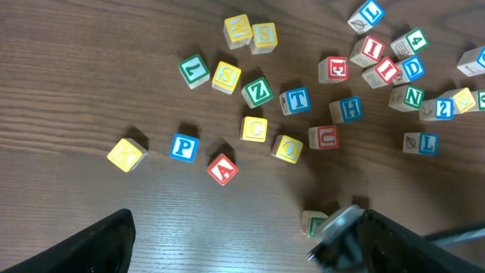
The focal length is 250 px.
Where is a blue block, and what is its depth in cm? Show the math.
Location: (184, 144)
Edges: (172, 145), (196, 151)
Size in the image = √((196 − 172)² + (151 − 145)²) = 25 px
Real size ≈ 3.1 cm
Depth = focal length × real size / size in the image = 250 × 3.1 / 25 = 31.0 cm
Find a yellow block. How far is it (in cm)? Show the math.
Location: (255, 126)
Edges: (241, 127), (266, 130)
Size in the image = √((266 − 241)² + (130 − 127)²) = 25 px
Real size ≈ 3.3 cm
Depth = focal length × real size / size in the image = 250 × 3.3 / 25 = 33.0 cm
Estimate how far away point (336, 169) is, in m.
0.368
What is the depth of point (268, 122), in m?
0.354
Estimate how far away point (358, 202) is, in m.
0.372
